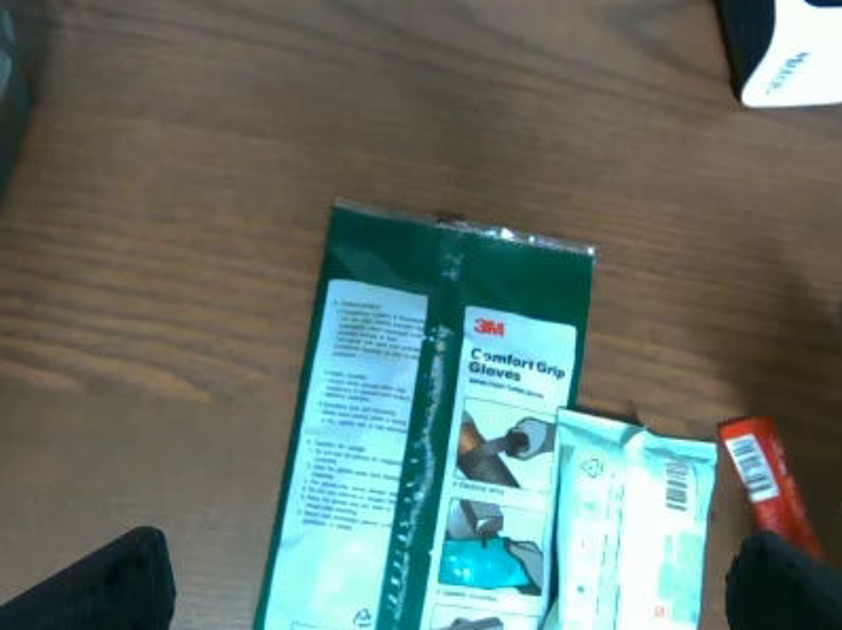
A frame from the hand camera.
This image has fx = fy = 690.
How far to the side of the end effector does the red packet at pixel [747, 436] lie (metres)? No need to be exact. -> About 0.16 metres to the right, I think.
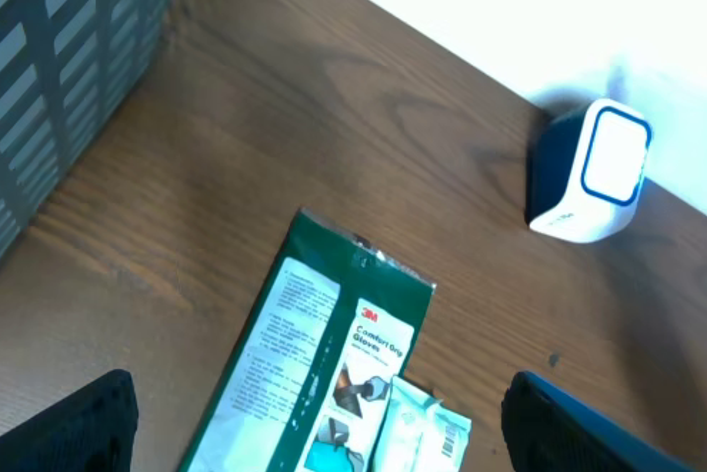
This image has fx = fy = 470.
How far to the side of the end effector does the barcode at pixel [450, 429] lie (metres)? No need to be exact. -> About 0.11 metres to the right, I think.
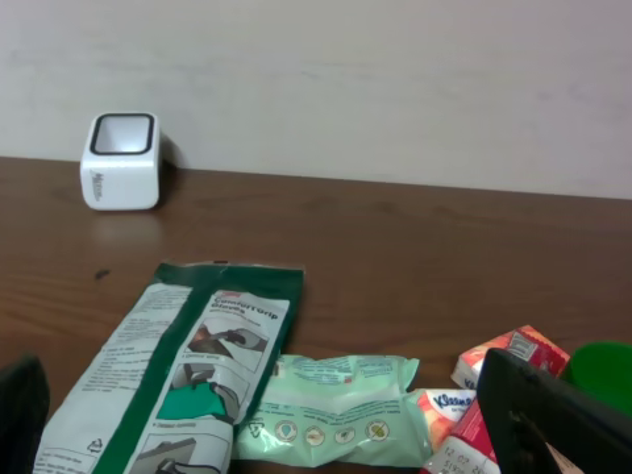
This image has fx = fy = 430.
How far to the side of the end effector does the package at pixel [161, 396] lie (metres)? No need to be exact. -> About 0.06 metres to the left, I think.
